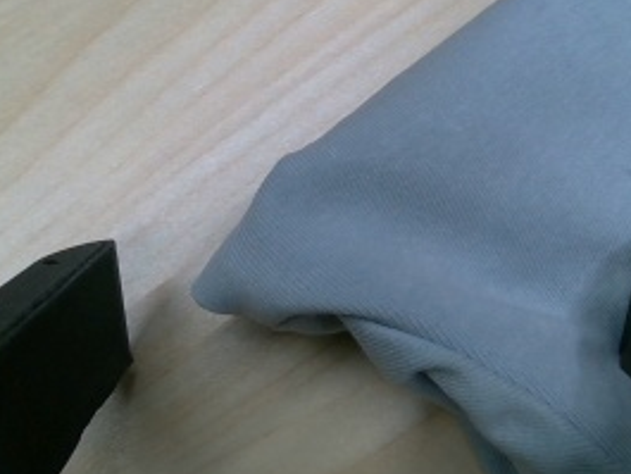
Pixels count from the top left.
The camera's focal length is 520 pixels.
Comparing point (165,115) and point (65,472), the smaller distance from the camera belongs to point (65,472).
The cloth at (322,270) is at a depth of 8.4 centimetres.
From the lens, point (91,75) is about 11.9 centimetres away.
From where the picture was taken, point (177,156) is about 11.2 centimetres away.
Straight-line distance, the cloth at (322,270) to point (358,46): 6.0 centimetres.
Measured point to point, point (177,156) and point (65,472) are 6.5 centimetres apart.
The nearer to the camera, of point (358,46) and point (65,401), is point (65,401).
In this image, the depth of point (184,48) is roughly 12.0 centimetres.
